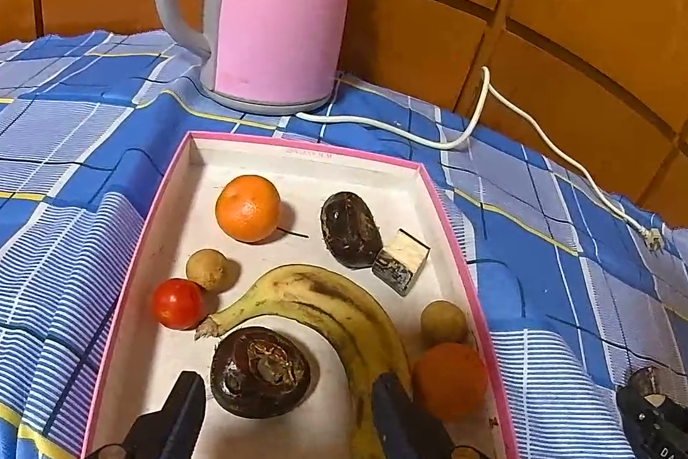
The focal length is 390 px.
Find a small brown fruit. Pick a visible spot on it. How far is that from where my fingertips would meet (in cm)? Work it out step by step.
Where the fingertips would meet: pixel (286, 379), depth ~ 13.1 cm
Small brown fruit: pixel (207, 266), depth ~ 19.9 cm
Ahead = object depth - fingertip depth = 19.9 - 13.1 = 6.8 cm
Right of the fingertips ~ -4.1 cm
Down from the fingertips ~ -4.1 cm
Total distance = sqrt(ahead**2 + right**2 + down**2) = sqrt(6.8**2 + (-4.1)**2 + (-4.1)**2) = 8.9 cm
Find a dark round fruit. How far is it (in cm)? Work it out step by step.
Position in the image: (259, 374)
Edges: (213, 359), (306, 390)
Apparent size = sqrt((306 - 213)**2 + (390 - 359)**2) = 98 px
True size ~ 4.4 cm
Depth = focal length * true size / apparent size = 390 * 4.4 / 98 = 17.5 cm
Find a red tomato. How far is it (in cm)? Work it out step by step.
Position in the image: (180, 309)
Edges: (171, 279), (183, 329)
Apparent size = sqrt((183 - 171)**2 + (329 - 279)**2) = 51 px
True size ~ 2.6 cm
Depth = focal length * true size / apparent size = 390 * 2.6 / 51 = 19.9 cm
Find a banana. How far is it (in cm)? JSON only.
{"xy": [315, 297], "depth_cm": 19.5}
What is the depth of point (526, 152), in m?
0.434
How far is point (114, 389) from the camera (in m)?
0.153
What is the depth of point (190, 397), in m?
0.101
